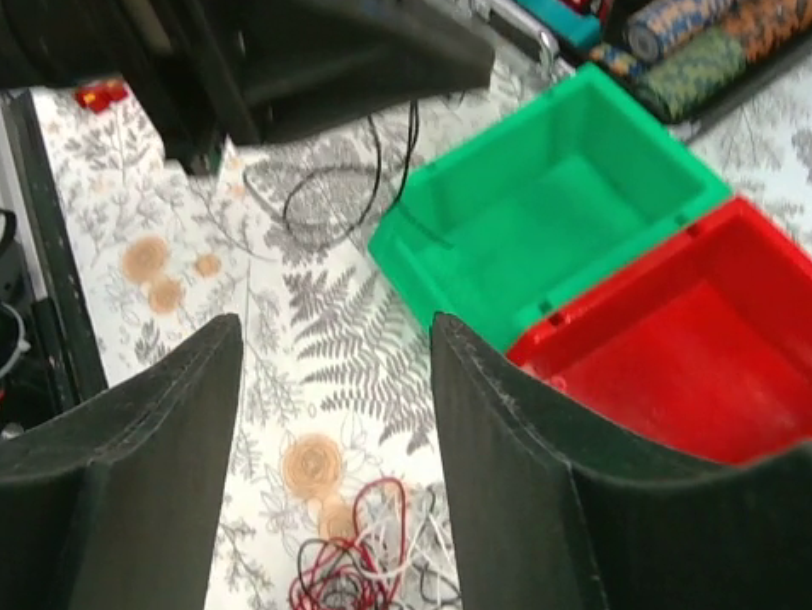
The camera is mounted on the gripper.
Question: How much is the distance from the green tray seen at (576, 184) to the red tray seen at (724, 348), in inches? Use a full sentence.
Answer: The real-world distance between the green tray seen at (576, 184) and the red tray seen at (724, 348) is approximately 5.6 inches.

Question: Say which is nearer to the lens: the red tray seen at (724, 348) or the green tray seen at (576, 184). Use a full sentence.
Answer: Between the red tray seen at (724, 348) and the green tray seen at (576, 184), the one that comes first in depth is the red tray.

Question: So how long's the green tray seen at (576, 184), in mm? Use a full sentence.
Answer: At full length, the green tray seen at (576, 184) measures close to 183 millimetres.

